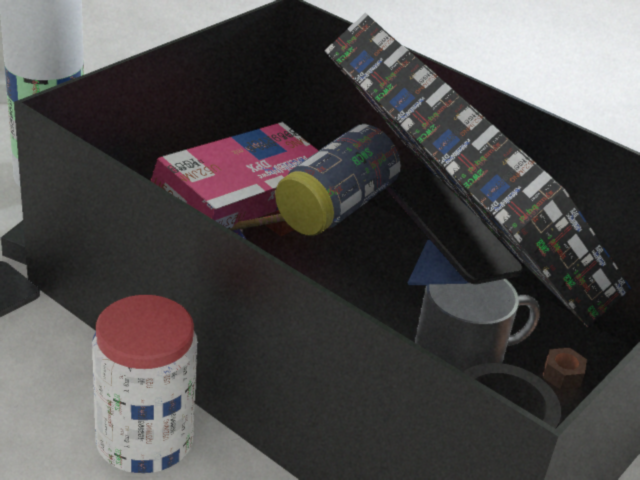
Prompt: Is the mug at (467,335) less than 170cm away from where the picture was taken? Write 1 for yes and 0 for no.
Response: 1

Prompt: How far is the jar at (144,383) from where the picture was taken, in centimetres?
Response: Roughly 89.1cm.

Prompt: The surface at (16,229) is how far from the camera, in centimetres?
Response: Roughly 118.6cm.

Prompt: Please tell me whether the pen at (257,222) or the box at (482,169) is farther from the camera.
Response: The pen.

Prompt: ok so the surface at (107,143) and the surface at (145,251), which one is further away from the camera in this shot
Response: The surface at (107,143).

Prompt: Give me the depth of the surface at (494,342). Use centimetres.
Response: Roughly 104.9cm.

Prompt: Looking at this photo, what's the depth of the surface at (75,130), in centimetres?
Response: Roughly 110.4cm.

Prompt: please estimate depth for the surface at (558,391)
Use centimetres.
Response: Roughly 109.9cm.

